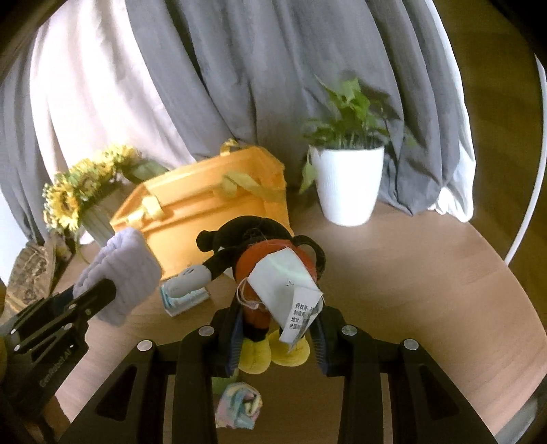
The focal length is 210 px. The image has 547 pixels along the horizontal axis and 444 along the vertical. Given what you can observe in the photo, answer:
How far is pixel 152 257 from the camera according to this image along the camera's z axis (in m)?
0.158

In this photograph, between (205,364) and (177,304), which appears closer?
(205,364)

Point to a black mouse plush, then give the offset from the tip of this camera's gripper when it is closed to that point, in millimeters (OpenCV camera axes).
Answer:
(263, 259), offset (-7, -26, -38)

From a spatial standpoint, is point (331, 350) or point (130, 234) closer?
point (331, 350)

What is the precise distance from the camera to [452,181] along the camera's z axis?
0.334 metres

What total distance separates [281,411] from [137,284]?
186 millimetres

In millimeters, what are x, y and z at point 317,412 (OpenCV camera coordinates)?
(41, 180, 153)

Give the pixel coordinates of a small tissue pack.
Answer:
(184, 297)

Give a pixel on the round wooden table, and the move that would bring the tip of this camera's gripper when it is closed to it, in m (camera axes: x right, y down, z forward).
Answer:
[427, 290], offset (0.216, 0.044, 0.110)

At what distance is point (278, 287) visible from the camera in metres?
0.087

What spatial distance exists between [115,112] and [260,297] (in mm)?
558

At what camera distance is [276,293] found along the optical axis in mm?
87

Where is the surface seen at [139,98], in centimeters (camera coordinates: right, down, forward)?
(-33.4, -33.2, 35.0)

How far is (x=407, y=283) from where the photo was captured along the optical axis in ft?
0.852

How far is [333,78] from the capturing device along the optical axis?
0.325m

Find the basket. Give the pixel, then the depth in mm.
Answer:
(204, 212), 293 mm

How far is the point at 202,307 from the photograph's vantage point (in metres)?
0.286

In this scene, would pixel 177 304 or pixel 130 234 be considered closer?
pixel 130 234

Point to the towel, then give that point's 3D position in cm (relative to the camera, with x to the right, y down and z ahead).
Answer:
(119,269), at (-12.2, 2.7, 12.9)

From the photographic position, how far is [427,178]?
0.335 meters

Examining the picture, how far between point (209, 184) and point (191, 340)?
40.9 centimetres

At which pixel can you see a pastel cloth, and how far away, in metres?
(239, 406), 0.141 metres

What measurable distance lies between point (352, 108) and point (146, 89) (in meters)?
0.494
